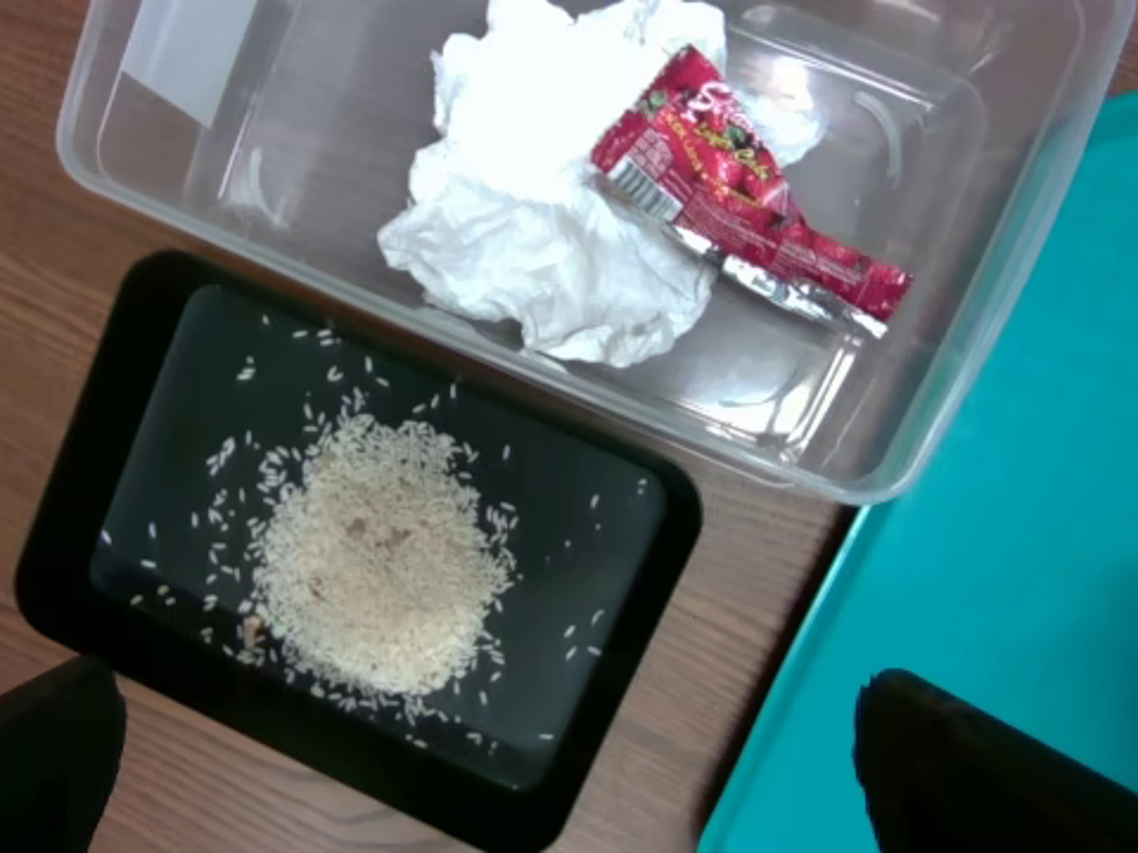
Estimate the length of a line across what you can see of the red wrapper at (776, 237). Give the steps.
Real span ≈ 13.0 cm
Endpoints: (640, 102), (870, 331)
Span in pixels = √((870 − 640)² + (331 − 102)²) = 325 px
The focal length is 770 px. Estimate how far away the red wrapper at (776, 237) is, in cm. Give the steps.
Depth = focal length × real span / span in pixels = 770 × 13.0 / 325 = 30.8 cm
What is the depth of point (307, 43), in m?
0.358
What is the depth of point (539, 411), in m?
0.356
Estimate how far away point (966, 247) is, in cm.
32.3
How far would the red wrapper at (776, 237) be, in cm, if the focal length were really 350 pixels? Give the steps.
Depth = focal length × real span / span in pixels = 350 × 13.0 / 325 = 14.0 cm
